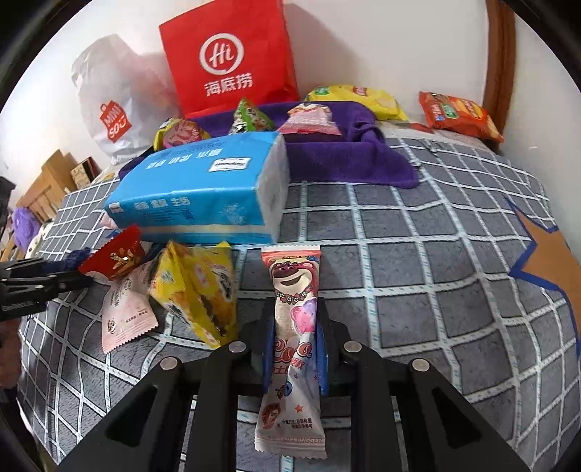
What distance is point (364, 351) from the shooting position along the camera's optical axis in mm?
77

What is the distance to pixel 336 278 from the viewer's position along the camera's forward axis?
13.7cm

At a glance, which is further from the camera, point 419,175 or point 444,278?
point 419,175

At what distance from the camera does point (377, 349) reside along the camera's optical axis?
0.104 meters

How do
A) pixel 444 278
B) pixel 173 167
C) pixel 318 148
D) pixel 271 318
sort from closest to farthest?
pixel 271 318, pixel 444 278, pixel 173 167, pixel 318 148

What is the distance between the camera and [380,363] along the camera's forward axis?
69 millimetres

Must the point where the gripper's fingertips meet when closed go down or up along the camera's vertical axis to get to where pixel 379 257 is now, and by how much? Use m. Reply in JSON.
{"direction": "up", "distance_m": 0.029}

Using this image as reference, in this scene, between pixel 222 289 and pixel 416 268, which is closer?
pixel 222 289

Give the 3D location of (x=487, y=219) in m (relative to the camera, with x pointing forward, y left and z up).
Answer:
(0.151, -0.180, 0.026)

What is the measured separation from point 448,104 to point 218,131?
1.487 ft

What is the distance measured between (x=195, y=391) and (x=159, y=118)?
49.2 cm

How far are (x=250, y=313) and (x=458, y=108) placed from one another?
506 millimetres

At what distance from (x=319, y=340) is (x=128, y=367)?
0.120 m

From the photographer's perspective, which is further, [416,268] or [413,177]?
[413,177]

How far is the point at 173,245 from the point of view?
0.331 ft

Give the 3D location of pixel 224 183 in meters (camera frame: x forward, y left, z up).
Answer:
(0.125, 0.042, 0.038)

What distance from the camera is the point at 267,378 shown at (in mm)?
71

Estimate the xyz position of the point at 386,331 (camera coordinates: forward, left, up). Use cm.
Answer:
(11.0, -5.0, -4.6)

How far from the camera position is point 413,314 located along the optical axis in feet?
0.373

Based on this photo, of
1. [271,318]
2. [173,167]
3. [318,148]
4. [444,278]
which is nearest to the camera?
[271,318]

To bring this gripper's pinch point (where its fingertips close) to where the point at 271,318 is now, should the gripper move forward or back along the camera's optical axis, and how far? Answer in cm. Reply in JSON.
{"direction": "back", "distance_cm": 3.0}

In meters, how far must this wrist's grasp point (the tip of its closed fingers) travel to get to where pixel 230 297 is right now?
0.040

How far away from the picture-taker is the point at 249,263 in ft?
0.500

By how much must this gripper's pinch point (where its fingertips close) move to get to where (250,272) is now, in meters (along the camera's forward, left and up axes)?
(0.018, 0.031, 0.020)

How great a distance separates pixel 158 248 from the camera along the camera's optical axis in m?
0.171

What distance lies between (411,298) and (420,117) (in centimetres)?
42.9

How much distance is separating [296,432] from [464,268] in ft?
0.473
